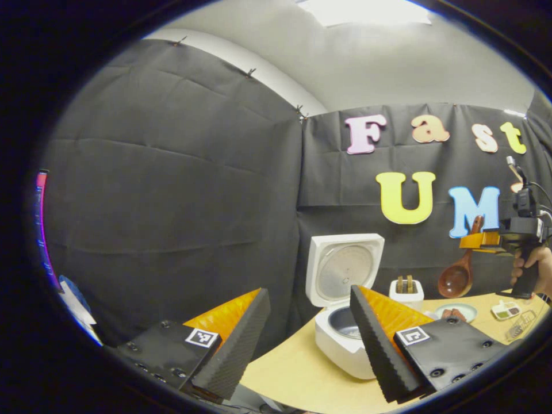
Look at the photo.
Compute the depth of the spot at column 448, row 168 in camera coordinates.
about 68.0 cm
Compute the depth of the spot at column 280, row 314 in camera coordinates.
about 100.6 cm
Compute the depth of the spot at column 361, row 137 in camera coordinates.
about 108.9 cm
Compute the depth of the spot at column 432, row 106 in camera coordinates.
about 74.0 cm
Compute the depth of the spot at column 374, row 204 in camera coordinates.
about 94.5 cm
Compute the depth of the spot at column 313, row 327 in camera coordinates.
about 55.8 cm
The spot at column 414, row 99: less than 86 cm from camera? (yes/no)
no
